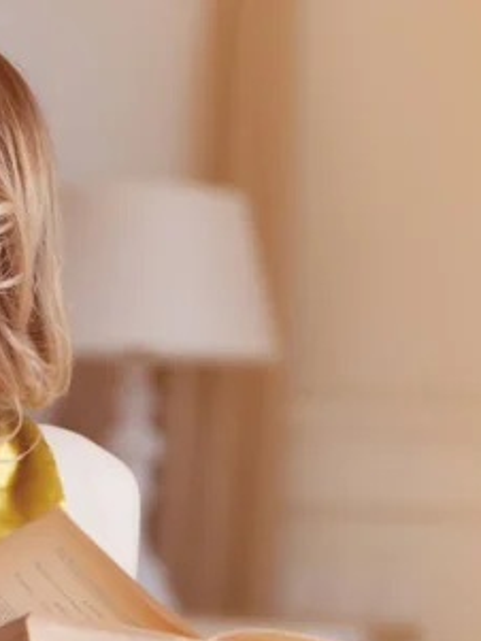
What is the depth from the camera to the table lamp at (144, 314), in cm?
277.3
